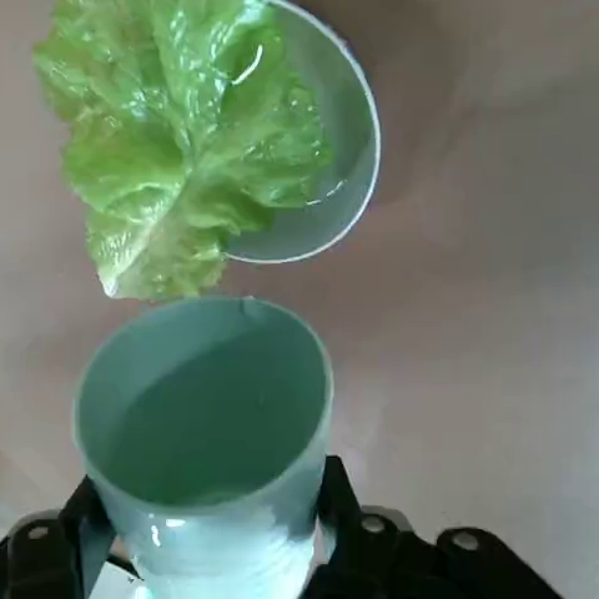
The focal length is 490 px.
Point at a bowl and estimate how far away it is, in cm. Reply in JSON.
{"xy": [301, 233], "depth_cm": 23.1}
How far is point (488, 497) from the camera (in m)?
0.364
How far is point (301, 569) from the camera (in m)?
0.137
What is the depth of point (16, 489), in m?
0.748
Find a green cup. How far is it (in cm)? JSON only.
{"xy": [204, 402], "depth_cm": 16.7}
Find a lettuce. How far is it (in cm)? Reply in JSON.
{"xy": [187, 109], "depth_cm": 20.0}
